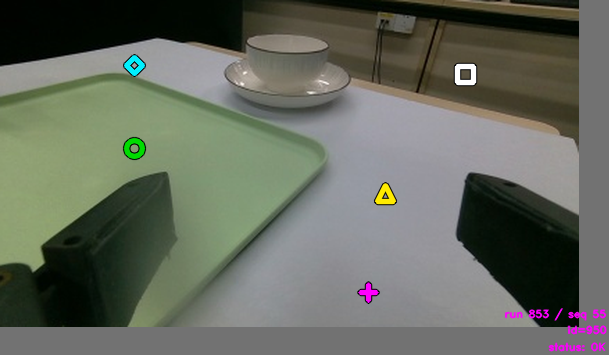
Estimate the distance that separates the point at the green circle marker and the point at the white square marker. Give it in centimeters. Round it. about 149 cm
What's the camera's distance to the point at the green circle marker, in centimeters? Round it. about 30 cm
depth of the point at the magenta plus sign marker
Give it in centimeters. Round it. about 18 cm
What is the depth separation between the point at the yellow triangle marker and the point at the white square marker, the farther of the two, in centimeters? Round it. about 111 cm
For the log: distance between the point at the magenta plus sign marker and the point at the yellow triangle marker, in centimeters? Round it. about 10 cm
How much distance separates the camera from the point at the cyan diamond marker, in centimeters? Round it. about 51 cm
